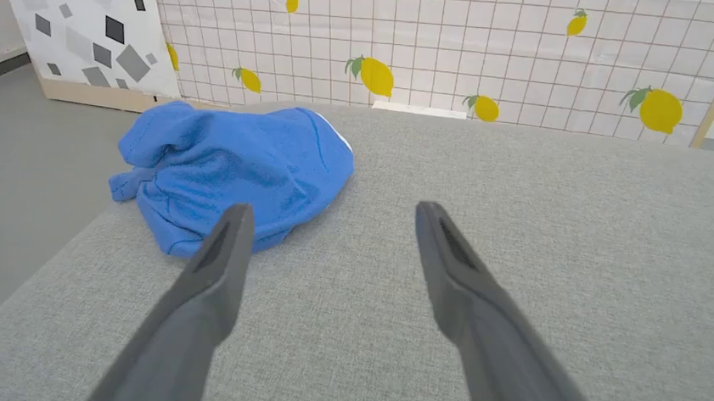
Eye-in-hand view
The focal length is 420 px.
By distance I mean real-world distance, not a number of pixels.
Point (216, 85) and point (109, 324) sit about 97.8 centimetres from each other.
Measured in 3D, the distance from point (668, 24) to point (572, 294) is 78.4 centimetres.
The scene depth at point (593, 87) is 89.4 centimetres.
Measured from the camera, point (668, 24) is 79.4 centimetres away.
Point (593, 87) lies at a distance from point (306, 298) of about 86.7 centimetres.
